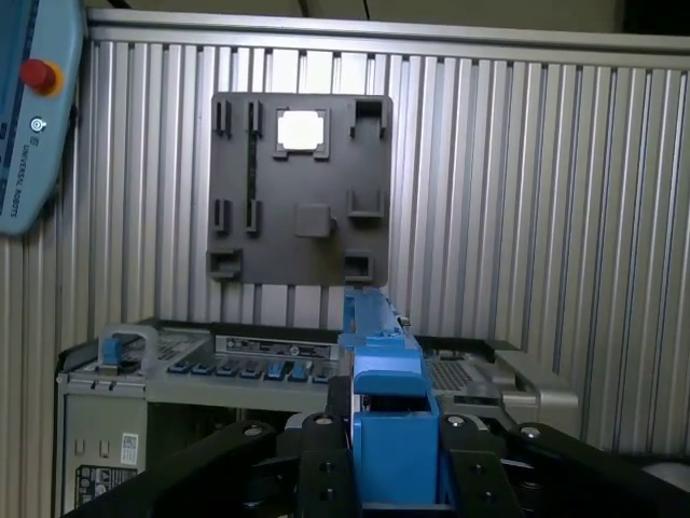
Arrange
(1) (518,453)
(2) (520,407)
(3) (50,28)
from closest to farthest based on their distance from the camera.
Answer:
1. (1) (518,453)
2. (2) (520,407)
3. (3) (50,28)

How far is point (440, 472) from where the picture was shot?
0.099 m

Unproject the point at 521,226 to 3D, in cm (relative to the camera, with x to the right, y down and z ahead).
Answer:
(20.4, -4.1, 49.2)

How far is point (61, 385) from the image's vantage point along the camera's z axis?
0.330 meters

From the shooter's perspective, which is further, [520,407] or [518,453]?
[520,407]

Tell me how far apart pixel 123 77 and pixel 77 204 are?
159 millimetres

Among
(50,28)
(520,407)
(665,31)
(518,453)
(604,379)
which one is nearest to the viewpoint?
(518,453)

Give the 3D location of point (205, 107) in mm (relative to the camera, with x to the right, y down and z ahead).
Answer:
(-165, -179, 490)

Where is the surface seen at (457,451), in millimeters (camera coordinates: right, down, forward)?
(24, 42, 92)

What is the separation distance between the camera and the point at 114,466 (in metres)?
0.338

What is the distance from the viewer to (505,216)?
0.492 m

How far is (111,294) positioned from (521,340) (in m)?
0.491

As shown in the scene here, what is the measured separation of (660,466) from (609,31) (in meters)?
1.345

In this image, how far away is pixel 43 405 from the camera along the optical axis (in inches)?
20.08

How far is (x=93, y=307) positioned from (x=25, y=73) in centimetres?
25.9

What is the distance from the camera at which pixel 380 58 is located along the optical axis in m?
0.485

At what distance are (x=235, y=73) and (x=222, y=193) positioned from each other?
0.140 meters

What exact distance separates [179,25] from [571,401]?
0.558 metres

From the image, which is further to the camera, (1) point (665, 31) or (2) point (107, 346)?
(1) point (665, 31)

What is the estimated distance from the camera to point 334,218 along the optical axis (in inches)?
19.01

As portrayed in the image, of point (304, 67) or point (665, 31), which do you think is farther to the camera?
point (665, 31)

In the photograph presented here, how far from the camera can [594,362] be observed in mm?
500

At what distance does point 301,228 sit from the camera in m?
0.352
